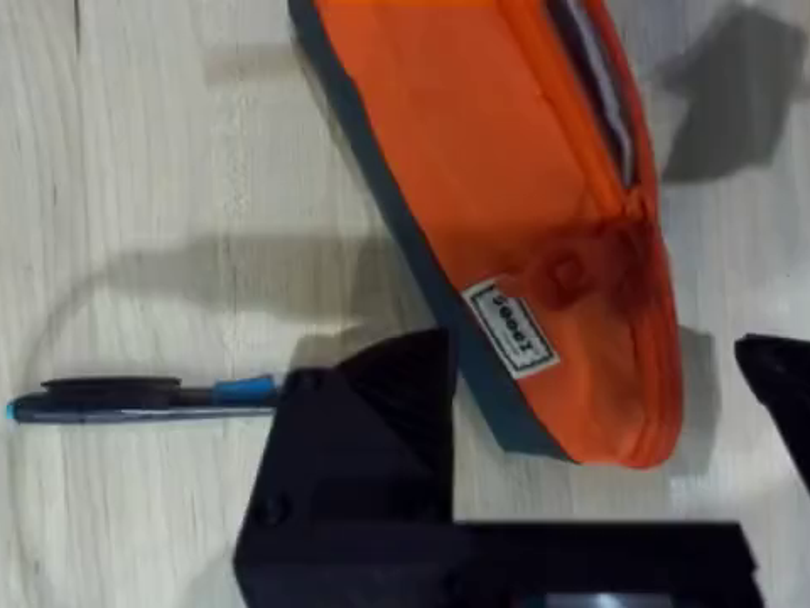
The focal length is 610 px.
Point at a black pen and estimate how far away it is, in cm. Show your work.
Position in the image: (107, 399)
Opposite edges: (142, 376), (142, 420)
Size in the image = 420 - 376 = 44 px
Physical size ≈ 1.7 cm
Distance from the camera = focal length × physical size / size in the image = 610 × 1.7 / 44 = 23.6 cm
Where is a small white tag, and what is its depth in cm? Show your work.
Position in the image: (508, 323)
Opposite edges: (483, 283), (538, 370)
Size in the image = √((538 - 483)² + (370 - 283)²) = 103 px
Physical size ≈ 3.5 cm
Distance from the camera = focal length × physical size / size in the image = 610 × 3.5 / 103 = 20.7 cm
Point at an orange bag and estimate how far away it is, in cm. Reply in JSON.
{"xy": [483, 93], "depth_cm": 17.6}
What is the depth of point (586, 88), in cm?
16.2
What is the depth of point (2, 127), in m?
0.23
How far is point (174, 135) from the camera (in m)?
0.24
